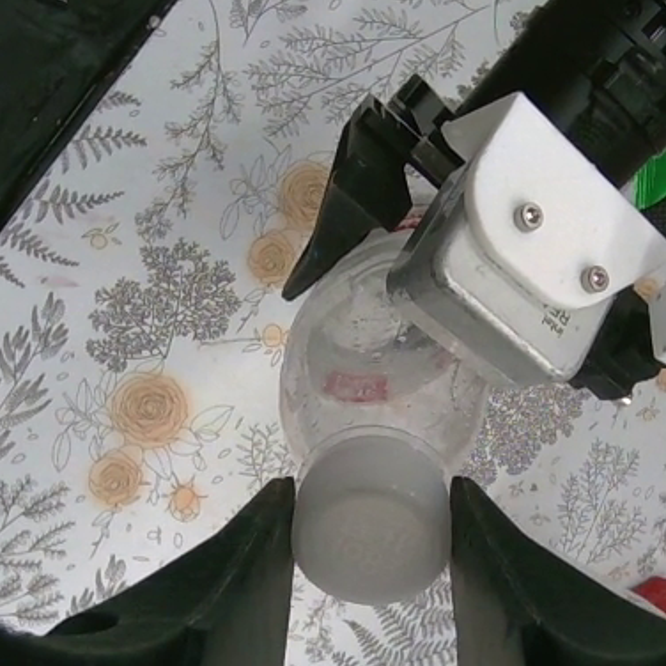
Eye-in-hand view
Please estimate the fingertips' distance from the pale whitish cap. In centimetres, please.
2.2 cm.
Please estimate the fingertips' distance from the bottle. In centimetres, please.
2.3 cm.
